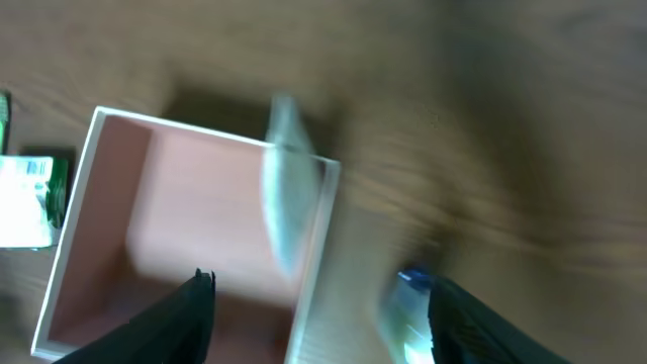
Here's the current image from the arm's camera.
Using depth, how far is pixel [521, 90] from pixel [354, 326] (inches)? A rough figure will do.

~12 inches

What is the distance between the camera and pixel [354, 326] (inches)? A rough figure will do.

14 inches, roughly.

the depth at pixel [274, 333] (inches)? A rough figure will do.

13 inches or so.

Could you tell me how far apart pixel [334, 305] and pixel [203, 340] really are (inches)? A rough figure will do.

I'd say 11 inches.

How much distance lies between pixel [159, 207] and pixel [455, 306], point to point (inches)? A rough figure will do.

approx 13 inches

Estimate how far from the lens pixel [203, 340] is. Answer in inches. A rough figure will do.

Pixel [203, 340] sits about 3 inches away.

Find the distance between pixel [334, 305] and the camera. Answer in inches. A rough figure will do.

Looks like 14 inches.

